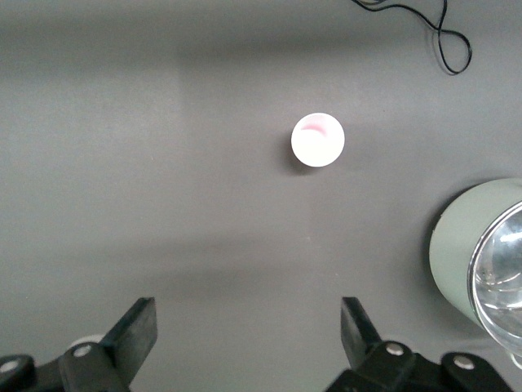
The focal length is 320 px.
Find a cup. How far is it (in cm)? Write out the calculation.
Location: (318, 140)
Edges: (290, 140), (344, 140)
Size in the image = 344 - 290 = 54 px
Physical size: about 8.2 cm
Depth = focal length * physical size / size in the image = 320 * 8.2 / 54 = 48.6 cm
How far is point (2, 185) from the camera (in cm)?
55.5
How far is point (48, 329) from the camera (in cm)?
59.5
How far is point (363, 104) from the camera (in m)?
0.520
